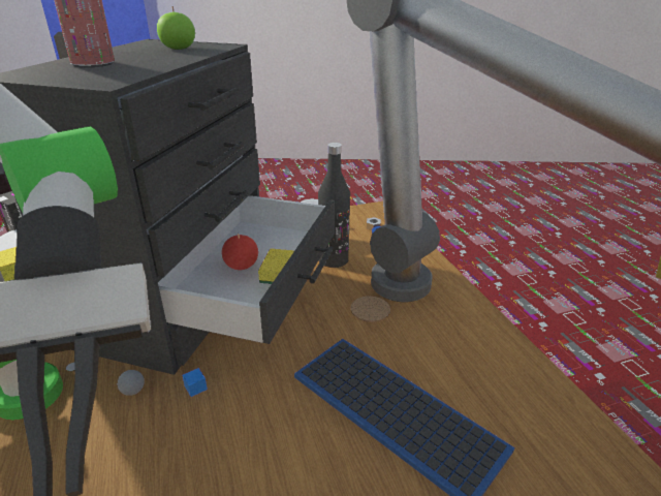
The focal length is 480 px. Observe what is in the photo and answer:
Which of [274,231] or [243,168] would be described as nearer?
[243,168]

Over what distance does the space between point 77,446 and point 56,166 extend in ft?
0.87

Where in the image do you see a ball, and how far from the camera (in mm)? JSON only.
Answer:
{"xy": [130, 382], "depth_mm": 817}

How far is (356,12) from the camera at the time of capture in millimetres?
864

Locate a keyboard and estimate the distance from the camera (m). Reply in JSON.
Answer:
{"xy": [407, 420], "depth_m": 0.776}

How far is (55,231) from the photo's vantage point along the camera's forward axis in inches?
16.90

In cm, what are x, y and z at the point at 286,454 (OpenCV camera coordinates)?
(-6.8, 31.8, 74.1)

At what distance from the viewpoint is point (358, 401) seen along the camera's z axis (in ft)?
2.65

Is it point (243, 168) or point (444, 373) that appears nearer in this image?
point (444, 373)

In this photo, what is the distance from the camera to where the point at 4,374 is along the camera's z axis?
767 mm

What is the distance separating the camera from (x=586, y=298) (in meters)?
2.38

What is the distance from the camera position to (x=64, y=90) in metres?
0.64

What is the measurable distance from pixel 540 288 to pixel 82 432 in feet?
7.96

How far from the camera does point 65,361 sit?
2.984ft

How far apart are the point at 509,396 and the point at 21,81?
908 mm

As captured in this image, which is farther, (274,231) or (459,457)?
(274,231)

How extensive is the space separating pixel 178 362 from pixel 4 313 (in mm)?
505

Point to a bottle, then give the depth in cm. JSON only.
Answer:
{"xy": [341, 199], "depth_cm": 109.6}

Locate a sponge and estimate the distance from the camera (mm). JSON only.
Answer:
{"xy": [273, 265], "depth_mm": 937}

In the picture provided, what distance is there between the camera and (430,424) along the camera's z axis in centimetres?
77.0

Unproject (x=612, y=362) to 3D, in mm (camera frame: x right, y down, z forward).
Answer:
(1174, 474, 1999)
